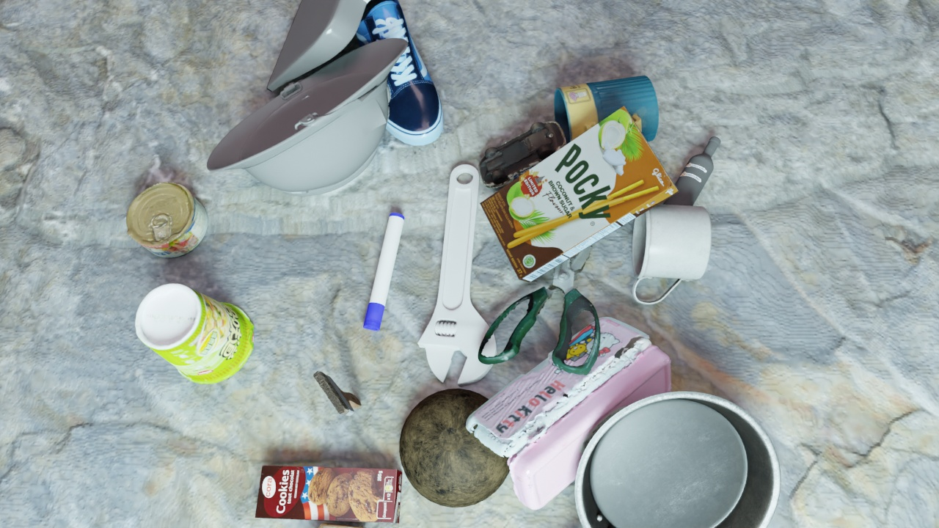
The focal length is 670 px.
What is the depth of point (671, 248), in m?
0.701
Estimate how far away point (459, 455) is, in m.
0.659
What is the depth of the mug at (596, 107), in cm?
78.6
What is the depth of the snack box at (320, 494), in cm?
69.1
